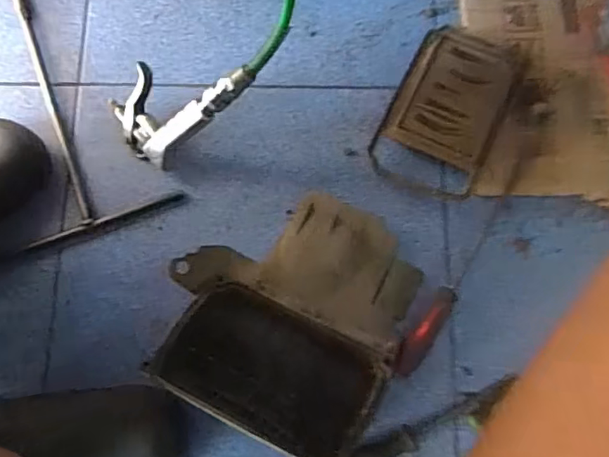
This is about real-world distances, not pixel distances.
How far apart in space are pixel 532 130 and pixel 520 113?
22mm

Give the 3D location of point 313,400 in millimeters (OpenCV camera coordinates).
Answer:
(8, 157, 483)

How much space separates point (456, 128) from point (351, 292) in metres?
0.198

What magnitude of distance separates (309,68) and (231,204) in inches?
7.01

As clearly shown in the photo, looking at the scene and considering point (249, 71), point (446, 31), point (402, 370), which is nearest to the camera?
point (249, 71)

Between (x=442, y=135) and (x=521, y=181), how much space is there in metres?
0.100

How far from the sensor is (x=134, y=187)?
21.93 inches

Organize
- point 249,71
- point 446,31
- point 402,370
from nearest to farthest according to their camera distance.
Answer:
point 249,71 < point 402,370 < point 446,31

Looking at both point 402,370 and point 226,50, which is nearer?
point 402,370

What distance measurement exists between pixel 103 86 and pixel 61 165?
0.321 feet

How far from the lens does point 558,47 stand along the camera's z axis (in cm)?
58.8

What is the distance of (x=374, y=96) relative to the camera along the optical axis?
0.582 metres

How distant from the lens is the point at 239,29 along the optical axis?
0.595 meters

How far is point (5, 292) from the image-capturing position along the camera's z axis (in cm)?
52.9

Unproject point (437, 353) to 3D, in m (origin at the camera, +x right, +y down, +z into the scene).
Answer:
(0.132, 0.124, 0.522)

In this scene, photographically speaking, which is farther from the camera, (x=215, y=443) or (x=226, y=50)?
(x=226, y=50)

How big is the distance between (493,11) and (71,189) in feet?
1.663

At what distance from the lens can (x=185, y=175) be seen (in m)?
0.562

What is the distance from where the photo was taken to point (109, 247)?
1.774ft

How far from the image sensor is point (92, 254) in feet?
1.770

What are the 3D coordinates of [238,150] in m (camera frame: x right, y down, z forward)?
(-0.072, -0.084, 0.567)

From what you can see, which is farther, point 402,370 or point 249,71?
point 402,370

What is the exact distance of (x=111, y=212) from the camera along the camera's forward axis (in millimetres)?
550
